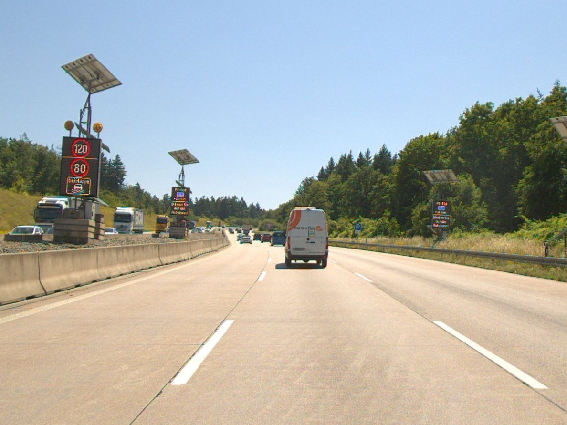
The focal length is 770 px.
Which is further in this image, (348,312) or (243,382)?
(348,312)

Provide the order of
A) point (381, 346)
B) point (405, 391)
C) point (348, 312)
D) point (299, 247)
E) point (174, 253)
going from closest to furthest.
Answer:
point (405, 391) → point (381, 346) → point (348, 312) → point (299, 247) → point (174, 253)

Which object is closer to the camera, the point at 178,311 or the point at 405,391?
the point at 405,391

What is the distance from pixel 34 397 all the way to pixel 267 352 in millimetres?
3459

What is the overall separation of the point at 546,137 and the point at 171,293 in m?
60.1

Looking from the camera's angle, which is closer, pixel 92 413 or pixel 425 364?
pixel 92 413

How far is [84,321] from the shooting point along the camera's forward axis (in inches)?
547

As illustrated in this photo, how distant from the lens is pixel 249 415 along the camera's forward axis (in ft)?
21.6

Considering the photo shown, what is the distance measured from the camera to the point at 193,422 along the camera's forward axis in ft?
20.9

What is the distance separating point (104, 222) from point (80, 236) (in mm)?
2705

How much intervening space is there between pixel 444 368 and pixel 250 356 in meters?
2.51

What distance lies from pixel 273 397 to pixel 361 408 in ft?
2.98

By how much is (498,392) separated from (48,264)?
1457 cm

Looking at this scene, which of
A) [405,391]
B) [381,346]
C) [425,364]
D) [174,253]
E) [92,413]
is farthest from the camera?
[174,253]

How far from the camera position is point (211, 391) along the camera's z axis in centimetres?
758

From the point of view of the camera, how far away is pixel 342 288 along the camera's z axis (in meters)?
22.2

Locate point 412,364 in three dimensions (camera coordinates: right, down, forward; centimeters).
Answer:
(155, 174, 915)

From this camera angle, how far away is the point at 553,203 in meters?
73.2

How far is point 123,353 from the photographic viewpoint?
1005 centimetres

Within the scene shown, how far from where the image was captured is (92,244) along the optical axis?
91.4 feet

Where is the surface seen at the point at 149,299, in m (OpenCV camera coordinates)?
(-3.20, 1.98, 18.49)

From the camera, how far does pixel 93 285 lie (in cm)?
2339

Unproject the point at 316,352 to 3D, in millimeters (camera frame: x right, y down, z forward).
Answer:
(430, 1763, 10097)
